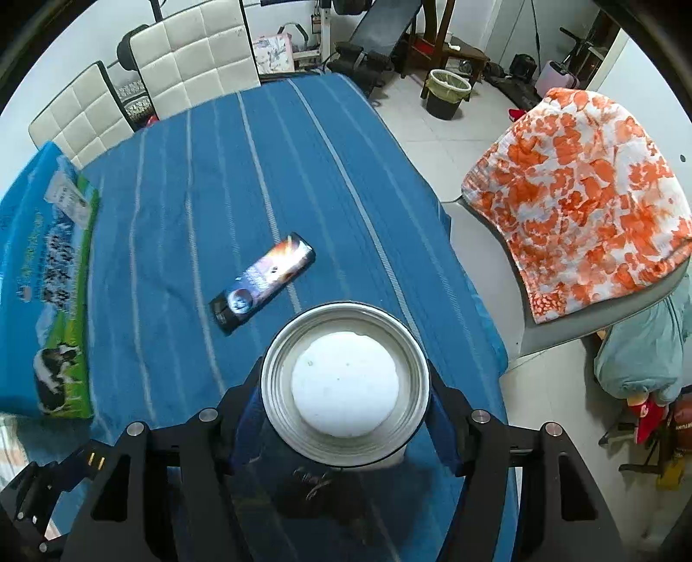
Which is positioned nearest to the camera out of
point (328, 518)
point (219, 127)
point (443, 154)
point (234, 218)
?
point (328, 518)

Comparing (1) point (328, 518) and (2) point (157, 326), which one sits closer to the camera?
(1) point (328, 518)

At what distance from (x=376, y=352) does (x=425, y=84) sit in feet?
6.07

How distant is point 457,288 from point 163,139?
0.35m

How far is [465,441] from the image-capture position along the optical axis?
65 mm

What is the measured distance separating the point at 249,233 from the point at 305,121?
14.1 centimetres

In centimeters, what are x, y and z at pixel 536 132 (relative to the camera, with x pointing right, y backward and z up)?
(35.9, -32.7, 29.9)

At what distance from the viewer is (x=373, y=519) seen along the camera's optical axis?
132mm

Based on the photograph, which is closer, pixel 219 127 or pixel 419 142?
pixel 219 127

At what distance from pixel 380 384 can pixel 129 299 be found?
210 millimetres

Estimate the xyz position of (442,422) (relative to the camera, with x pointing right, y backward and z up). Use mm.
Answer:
(33, -77, -43)

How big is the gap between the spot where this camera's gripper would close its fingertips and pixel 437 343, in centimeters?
7.5

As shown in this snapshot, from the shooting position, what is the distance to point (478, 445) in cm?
6.2

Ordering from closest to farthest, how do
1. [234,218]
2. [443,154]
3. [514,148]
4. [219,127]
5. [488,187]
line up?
[234,218]
[219,127]
[514,148]
[488,187]
[443,154]

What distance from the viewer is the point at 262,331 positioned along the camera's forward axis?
170 millimetres

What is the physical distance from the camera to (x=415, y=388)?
0.09m

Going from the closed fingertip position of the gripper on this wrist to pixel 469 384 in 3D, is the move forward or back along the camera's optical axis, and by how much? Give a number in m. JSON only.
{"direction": "forward", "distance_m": 0.033}

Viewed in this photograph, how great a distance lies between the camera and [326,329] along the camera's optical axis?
3.93 inches

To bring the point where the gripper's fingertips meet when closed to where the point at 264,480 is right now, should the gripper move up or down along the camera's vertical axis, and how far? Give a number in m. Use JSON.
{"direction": "down", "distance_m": 0.089}

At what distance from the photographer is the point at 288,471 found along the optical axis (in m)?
0.14

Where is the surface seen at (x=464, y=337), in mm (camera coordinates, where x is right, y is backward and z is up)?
(86, -172, -31)

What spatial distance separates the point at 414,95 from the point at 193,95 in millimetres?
1391

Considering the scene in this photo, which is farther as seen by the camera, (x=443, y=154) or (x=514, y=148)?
(x=443, y=154)

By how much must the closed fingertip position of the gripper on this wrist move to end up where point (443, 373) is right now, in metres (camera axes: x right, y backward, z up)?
(0.066, -0.035, -0.018)

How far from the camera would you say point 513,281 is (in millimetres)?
506

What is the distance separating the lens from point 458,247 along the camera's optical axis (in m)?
0.53
